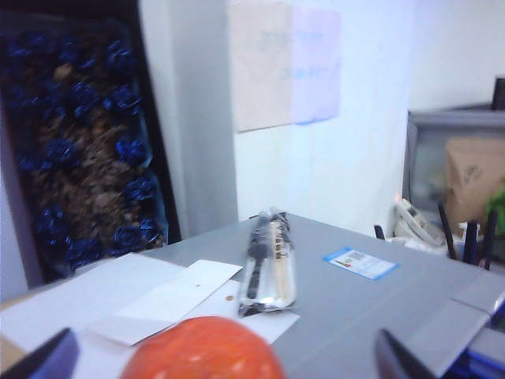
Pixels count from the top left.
In the eye-in-hand camera, how far vertically is the orange at (x=204, y=350) from the gripper's approach line? Down 4.6 centimeters
Side of the orange at (x=204, y=350) with respect to the end effector: left or right? Left
how much further forward from the jaw tips to the orange at (x=204, y=350) Roughly 2.9 centimeters
